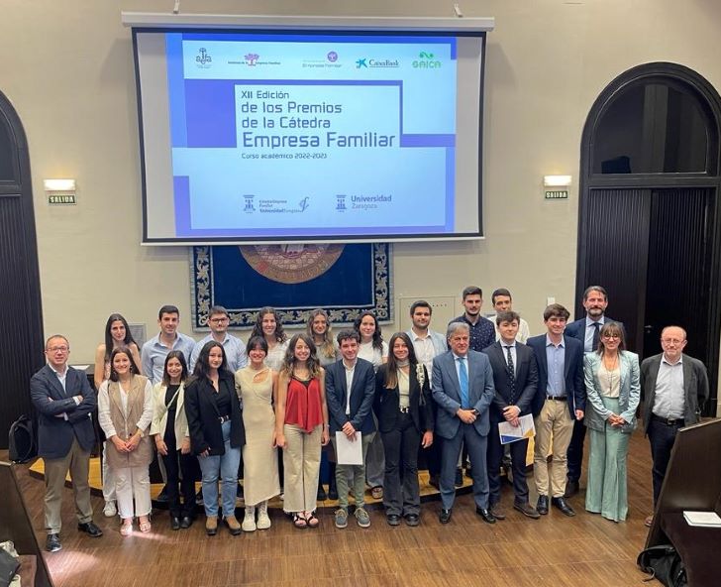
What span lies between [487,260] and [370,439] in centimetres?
289

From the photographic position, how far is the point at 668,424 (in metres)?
4.52

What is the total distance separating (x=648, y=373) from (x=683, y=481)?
2.76 ft

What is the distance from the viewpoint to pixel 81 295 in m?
6.37

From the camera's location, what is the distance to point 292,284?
661cm

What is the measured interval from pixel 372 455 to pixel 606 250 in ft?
12.6

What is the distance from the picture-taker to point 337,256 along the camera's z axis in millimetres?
6637

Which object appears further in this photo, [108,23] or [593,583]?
[108,23]

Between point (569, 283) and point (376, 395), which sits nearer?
point (376, 395)

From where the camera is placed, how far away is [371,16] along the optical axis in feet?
20.9

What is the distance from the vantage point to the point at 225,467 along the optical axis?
466cm

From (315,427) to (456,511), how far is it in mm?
1355

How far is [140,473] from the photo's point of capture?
467 centimetres

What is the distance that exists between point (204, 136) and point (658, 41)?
499 cm

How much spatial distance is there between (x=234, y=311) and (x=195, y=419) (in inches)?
85.1

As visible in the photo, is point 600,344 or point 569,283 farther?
point 569,283

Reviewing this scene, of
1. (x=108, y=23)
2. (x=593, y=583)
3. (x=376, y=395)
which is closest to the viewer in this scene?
(x=593, y=583)

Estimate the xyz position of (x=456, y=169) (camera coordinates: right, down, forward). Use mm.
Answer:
(1019, -1326, 6599)

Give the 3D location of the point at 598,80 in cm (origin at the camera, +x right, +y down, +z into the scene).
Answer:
(261, -232, 677)

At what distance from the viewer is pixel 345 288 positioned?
668 centimetres

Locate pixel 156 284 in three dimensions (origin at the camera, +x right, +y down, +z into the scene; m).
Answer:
(-2.12, -0.10, 6.45)

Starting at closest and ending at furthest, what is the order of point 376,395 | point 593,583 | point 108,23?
point 593,583 < point 376,395 < point 108,23

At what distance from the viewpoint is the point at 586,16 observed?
6670mm
